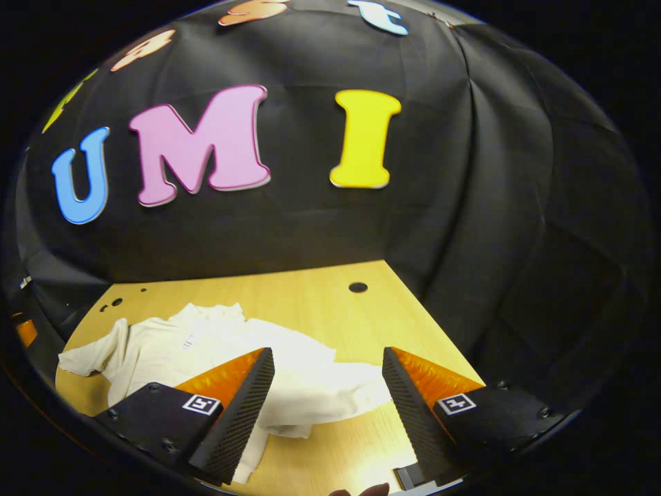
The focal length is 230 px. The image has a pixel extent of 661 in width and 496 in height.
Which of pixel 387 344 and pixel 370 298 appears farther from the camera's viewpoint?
pixel 370 298

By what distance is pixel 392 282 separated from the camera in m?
0.61

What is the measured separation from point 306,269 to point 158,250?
0.48 metres

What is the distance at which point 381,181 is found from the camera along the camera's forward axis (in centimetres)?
57.6

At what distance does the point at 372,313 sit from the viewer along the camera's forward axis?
495 millimetres

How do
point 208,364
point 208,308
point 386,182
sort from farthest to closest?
point 386,182, point 208,308, point 208,364

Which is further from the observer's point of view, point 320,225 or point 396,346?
point 320,225

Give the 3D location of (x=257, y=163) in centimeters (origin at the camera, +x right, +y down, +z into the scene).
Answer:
(-17.1, -22.6, 46.5)

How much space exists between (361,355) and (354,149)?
1.751ft

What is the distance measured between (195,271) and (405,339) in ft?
2.03

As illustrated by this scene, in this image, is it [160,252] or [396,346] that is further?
[160,252]

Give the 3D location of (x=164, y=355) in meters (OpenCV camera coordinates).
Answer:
(-0.367, 0.266, 0.325)

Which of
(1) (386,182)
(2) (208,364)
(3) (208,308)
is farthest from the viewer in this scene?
(1) (386,182)

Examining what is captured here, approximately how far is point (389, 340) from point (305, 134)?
1.822ft

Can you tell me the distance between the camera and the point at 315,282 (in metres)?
0.63

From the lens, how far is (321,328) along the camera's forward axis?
0.45 m

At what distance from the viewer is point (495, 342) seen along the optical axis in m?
0.52

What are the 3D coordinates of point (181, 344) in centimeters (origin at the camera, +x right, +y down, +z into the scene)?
(-33.4, 24.3, 36.6)

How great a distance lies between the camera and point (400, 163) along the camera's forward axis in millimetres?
561

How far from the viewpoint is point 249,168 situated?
1.531 feet

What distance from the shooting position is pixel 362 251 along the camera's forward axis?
69.7 centimetres

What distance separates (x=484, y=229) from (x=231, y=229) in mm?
728

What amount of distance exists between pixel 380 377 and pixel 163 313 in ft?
1.87
